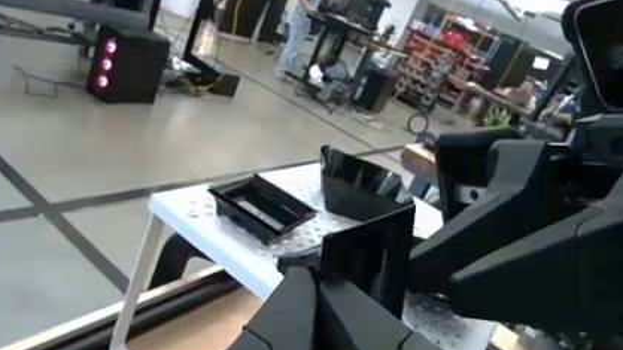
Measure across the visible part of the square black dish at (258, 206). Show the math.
Real size ~ 6.1 cm
Opposite edges: (222, 184), (293, 228)
Size in pixels = sqrt((293 - 222)**2 + (228 - 184)**2) = 84 px
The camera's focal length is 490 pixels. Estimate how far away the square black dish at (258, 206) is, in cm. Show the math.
Depth = focal length * real size / size in pixels = 490 * 6.1 / 84 = 35.6 cm
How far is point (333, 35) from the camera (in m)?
4.901
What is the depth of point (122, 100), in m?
3.366
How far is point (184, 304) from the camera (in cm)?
46.9
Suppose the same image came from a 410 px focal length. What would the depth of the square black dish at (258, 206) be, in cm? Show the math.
Depth = focal length * real size / size in pixels = 410 * 6.1 / 84 = 29.8 cm
